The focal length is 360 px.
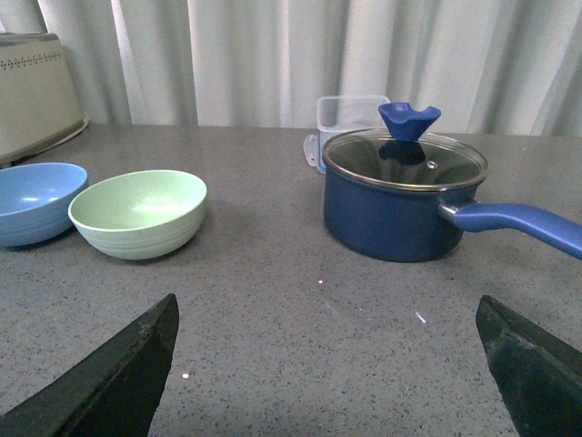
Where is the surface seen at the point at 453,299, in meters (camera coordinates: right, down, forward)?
(0.147, 0.069, 0.327)

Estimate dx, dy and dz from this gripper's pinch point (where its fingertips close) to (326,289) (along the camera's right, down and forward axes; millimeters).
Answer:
(25, 40, 238)

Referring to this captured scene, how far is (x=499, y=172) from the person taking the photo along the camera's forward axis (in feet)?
1.898

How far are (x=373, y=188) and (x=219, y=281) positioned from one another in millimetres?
170

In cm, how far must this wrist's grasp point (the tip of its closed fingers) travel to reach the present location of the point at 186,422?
18.3

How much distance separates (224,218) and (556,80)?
0.693 m

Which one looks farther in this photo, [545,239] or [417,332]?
[417,332]

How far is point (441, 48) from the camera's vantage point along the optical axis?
0.677 meters

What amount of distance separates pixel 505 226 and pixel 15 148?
2.358 feet

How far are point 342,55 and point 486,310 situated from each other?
0.710 metres

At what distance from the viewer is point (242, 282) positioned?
0.347 m

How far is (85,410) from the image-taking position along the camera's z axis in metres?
0.062

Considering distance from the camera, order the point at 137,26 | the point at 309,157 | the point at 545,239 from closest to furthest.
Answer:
the point at 545,239, the point at 309,157, the point at 137,26

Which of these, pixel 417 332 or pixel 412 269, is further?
pixel 412 269

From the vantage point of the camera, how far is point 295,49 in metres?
0.696

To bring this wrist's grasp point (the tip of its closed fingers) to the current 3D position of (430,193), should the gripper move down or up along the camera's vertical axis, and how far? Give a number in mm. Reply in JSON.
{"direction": "up", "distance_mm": 49}

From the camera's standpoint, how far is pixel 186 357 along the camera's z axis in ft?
0.894

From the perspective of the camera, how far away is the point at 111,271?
14.20 inches

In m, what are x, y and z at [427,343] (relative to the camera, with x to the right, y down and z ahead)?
(0.107, 0.095, 0.283)

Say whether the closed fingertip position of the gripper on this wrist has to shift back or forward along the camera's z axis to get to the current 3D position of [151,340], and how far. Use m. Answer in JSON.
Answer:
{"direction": "back", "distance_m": 0.018}

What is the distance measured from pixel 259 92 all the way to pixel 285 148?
17.6cm

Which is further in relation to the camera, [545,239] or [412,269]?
[412,269]

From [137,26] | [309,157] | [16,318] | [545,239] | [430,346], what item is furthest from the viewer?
[137,26]

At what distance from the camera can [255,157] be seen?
636 mm

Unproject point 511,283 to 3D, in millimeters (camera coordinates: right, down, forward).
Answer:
(211, 58, 345)

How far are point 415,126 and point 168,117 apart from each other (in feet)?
1.996

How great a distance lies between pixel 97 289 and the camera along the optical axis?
1.106ft
